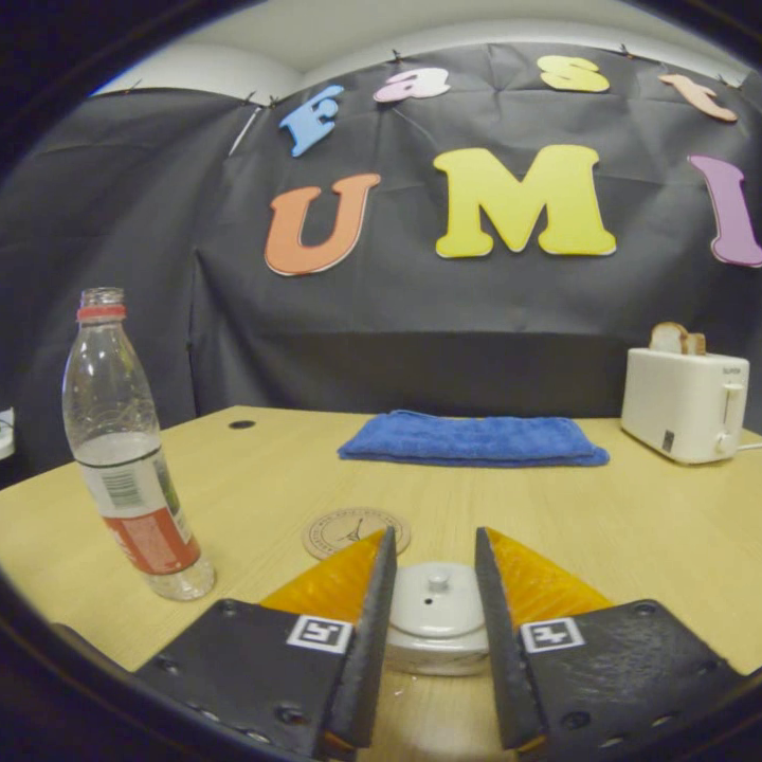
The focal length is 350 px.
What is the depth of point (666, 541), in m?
0.223
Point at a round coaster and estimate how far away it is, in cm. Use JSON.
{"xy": [340, 527], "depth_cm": 27.5}
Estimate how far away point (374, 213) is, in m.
0.637
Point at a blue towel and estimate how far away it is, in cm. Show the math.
Pixel: (406, 437)
Endpoints: (355, 435), (595, 445)
Size in the image = sqrt((595 - 355)**2 + (445 - 435)**2) = 240 px
Actual size ~ 33.2 cm
Depth = focal length * actual size / size in the image = 350 * 33.2 / 240 = 48.4 cm
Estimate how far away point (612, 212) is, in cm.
47.7
